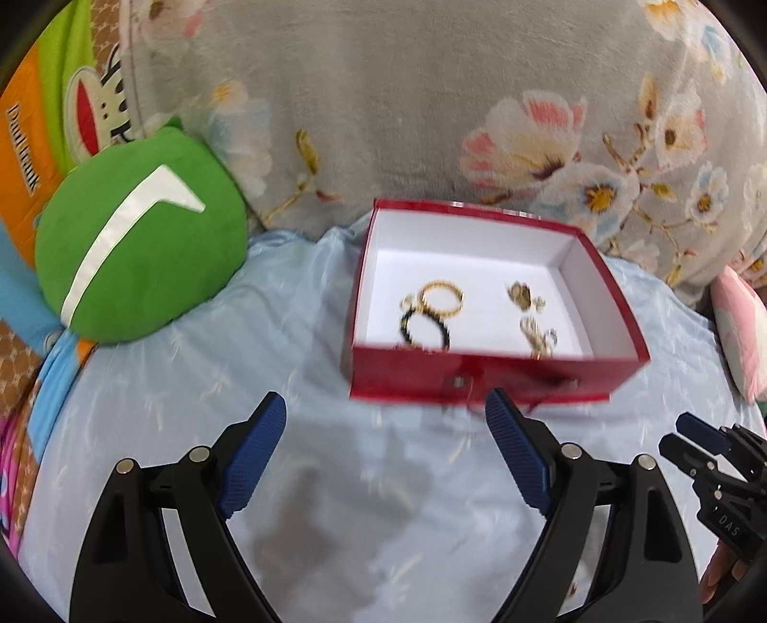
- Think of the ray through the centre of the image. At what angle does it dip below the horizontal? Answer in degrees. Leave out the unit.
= 44
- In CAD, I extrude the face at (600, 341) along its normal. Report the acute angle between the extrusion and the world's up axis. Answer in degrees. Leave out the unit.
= 87
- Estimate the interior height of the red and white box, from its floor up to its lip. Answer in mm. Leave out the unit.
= 91
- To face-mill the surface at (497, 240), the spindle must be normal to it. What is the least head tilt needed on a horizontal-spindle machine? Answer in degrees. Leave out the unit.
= 5
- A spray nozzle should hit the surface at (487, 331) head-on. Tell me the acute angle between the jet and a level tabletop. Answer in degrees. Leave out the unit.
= 84
